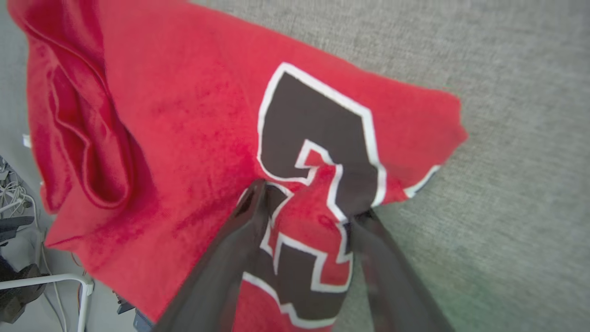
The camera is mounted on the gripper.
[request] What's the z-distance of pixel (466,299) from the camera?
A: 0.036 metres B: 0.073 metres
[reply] B
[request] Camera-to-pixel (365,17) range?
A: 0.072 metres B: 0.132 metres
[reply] A
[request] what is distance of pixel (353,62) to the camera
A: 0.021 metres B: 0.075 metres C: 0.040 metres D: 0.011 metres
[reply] B
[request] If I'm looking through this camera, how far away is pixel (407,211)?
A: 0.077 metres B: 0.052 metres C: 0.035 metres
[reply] A
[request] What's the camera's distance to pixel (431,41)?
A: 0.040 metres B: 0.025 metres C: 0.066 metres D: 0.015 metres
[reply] C
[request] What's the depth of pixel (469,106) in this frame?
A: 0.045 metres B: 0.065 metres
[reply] B
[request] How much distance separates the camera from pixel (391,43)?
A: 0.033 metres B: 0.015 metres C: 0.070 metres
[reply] C
